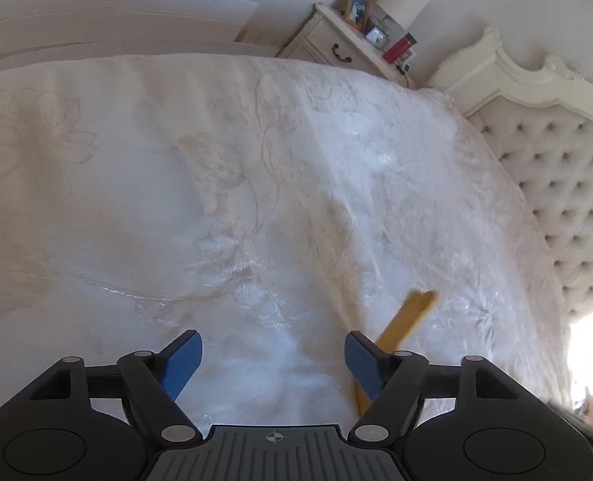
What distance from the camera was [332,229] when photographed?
1.073 feet

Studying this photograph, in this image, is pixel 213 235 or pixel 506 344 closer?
pixel 213 235

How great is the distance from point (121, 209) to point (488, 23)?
176.9 cm

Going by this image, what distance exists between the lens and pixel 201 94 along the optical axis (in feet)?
0.79

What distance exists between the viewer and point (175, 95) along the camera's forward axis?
0.22 meters

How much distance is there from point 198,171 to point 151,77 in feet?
0.29

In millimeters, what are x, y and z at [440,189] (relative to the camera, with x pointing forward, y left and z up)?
(660, -315, 114)

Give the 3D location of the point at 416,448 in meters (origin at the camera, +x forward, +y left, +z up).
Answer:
(0.051, -0.024, -0.040)

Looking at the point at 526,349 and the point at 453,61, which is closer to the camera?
the point at 526,349

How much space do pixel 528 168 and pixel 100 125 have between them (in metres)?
1.68

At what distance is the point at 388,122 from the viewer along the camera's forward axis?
578 mm

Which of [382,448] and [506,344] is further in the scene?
[506,344]

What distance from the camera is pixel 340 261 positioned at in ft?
1.04

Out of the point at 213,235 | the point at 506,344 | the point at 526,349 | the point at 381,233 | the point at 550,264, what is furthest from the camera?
the point at 550,264

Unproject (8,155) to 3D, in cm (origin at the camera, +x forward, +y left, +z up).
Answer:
(12.0, 15.4, 5.0)

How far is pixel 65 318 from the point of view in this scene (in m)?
0.13

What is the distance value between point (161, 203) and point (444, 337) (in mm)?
400

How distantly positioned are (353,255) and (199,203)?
0.595 feet

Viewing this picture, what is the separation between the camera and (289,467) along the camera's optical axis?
0.05 meters

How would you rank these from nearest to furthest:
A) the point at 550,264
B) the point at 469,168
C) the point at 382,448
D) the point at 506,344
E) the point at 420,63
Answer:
1. the point at 382,448
2. the point at 506,344
3. the point at 469,168
4. the point at 550,264
5. the point at 420,63

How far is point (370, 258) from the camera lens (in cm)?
36.4

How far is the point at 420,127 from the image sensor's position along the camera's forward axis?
2.370ft

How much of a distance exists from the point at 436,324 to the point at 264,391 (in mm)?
297
